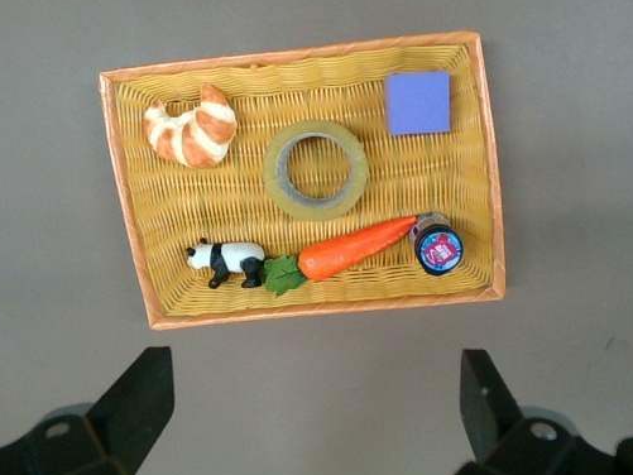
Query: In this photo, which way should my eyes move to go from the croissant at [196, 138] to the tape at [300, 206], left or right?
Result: right
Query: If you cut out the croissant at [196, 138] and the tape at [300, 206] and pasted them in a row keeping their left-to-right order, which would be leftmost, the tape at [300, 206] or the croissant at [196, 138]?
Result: the croissant
